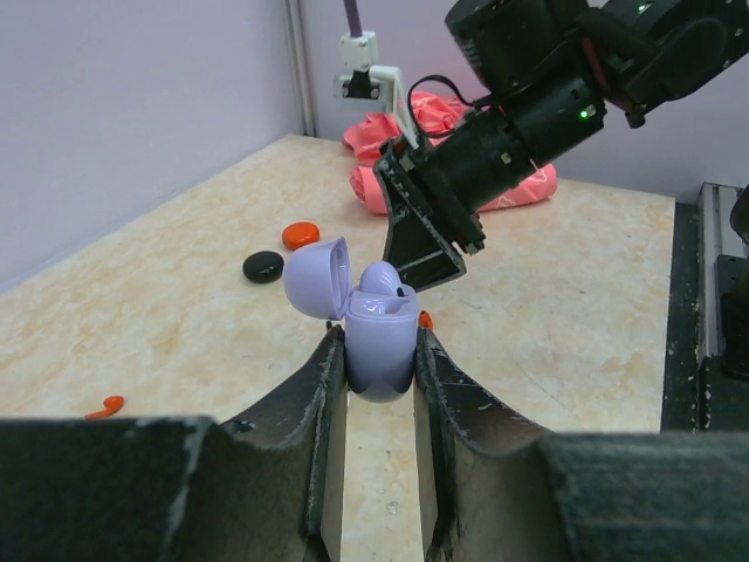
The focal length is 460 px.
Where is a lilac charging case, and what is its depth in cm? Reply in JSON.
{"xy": [380, 319], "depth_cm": 11.8}
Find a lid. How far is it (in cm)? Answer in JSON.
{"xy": [318, 269], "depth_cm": 12.0}
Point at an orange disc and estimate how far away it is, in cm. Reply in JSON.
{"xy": [297, 234], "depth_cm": 58.8}
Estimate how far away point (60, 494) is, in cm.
3.2
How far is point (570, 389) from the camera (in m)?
0.401
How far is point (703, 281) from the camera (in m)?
0.507
